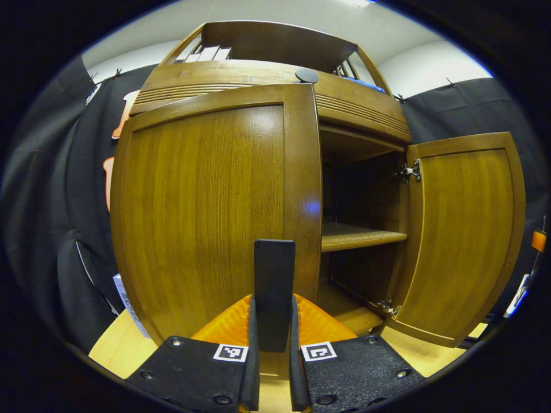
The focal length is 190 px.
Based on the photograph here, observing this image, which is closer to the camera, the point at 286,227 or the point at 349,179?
the point at 286,227

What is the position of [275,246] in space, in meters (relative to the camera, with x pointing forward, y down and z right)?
(0.138, 0.035, 0.000)

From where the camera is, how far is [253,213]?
170 mm

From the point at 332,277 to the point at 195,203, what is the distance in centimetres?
67.0

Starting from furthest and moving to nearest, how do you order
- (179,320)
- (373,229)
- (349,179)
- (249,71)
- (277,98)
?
(349,179)
(373,229)
(249,71)
(179,320)
(277,98)

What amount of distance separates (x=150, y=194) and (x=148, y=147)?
2.64 inches

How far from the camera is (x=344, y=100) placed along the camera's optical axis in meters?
0.269

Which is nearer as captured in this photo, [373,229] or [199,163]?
[199,163]

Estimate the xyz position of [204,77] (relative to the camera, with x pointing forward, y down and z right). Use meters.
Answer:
(0.212, -0.241, -0.115)

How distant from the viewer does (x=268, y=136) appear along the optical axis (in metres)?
0.167

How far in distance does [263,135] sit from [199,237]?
133 mm

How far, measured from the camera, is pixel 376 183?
0.426m

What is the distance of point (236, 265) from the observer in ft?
0.561

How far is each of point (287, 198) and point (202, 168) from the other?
91mm

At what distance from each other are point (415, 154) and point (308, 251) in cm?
33.5

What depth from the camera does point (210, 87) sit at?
0.215 meters

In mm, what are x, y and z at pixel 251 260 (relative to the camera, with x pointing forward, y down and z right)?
(169, 60, -24)

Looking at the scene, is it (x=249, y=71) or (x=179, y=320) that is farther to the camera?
(x=249, y=71)

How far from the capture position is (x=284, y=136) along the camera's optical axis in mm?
165

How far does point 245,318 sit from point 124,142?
269 millimetres

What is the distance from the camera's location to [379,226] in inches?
16.46

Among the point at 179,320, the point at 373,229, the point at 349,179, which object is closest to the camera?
the point at 179,320

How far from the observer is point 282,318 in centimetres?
12.6
